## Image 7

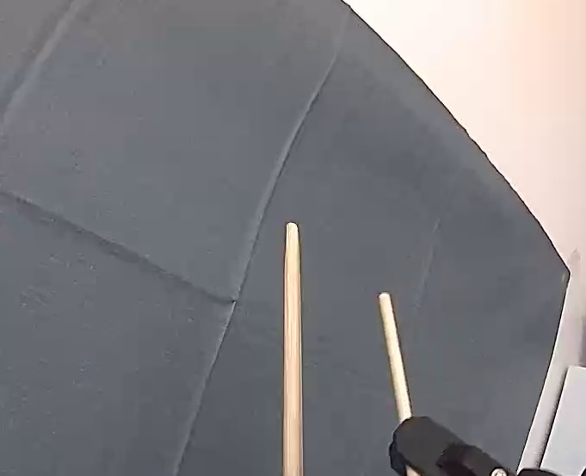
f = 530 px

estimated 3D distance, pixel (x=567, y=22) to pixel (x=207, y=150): 82.9 centimetres
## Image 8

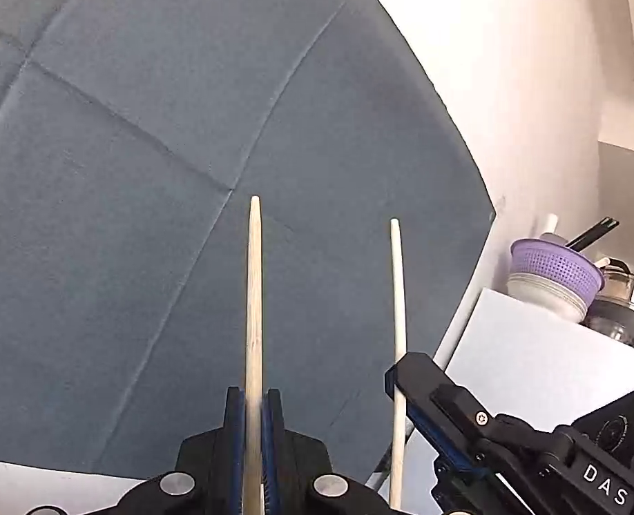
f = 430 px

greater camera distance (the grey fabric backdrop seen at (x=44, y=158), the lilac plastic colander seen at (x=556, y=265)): the lilac plastic colander
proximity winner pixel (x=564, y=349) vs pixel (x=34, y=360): pixel (x=34, y=360)
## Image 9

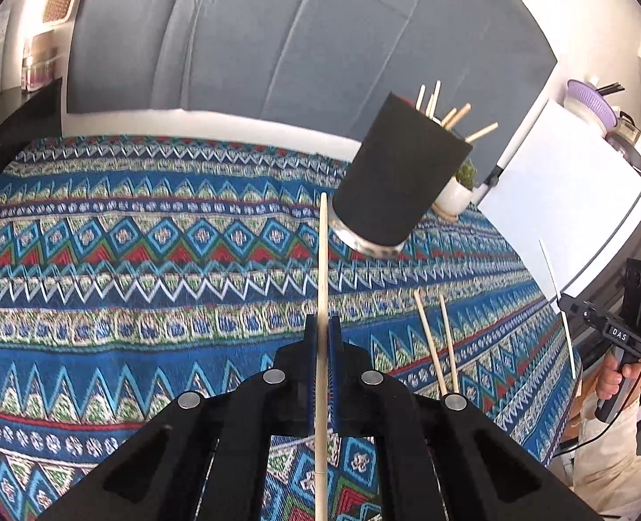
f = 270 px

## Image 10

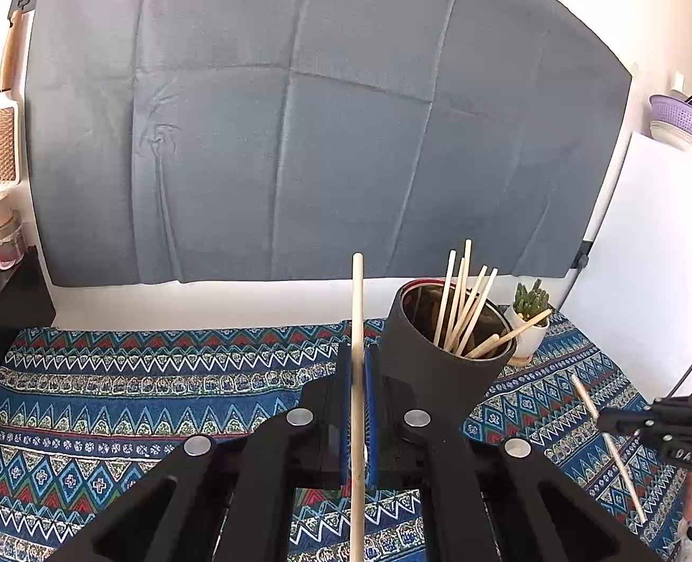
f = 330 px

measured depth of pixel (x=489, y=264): 64.1 centimetres
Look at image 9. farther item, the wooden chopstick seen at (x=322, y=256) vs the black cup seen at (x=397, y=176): the black cup
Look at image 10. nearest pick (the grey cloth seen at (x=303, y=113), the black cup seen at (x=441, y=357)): the black cup
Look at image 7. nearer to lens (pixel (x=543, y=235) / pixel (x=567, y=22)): pixel (x=543, y=235)
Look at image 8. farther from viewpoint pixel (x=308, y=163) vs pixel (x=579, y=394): pixel (x=579, y=394)
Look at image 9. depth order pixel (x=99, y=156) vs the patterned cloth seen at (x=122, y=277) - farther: pixel (x=99, y=156)
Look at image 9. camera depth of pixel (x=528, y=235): 74.0 centimetres
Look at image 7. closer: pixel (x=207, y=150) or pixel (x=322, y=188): pixel (x=207, y=150)
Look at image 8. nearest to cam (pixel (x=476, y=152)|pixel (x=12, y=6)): pixel (x=12, y=6)
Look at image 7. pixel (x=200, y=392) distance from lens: 36.4 centimetres
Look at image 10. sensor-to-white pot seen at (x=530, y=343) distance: 43.1 centimetres
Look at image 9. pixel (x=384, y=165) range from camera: 25.2 centimetres
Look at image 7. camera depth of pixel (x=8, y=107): 28.6 centimetres
